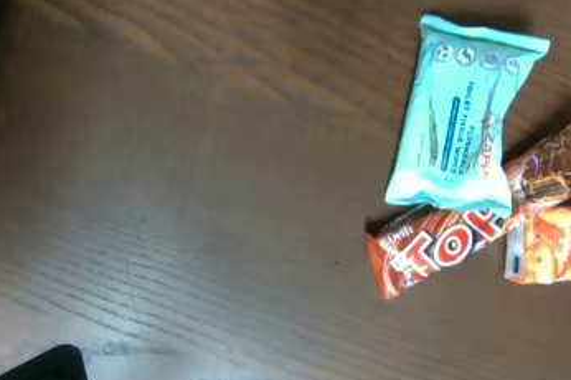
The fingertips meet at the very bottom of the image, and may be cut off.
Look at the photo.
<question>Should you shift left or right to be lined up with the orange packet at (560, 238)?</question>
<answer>right</answer>
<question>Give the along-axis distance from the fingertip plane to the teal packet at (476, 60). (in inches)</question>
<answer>10.9</answer>
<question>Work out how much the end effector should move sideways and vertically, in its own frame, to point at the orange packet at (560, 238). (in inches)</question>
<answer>right: 6.1 and down: 4.8</answer>
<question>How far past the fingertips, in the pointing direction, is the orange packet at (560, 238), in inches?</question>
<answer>9.8</answer>
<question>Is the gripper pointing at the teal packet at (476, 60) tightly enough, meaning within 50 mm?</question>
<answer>nope</answer>
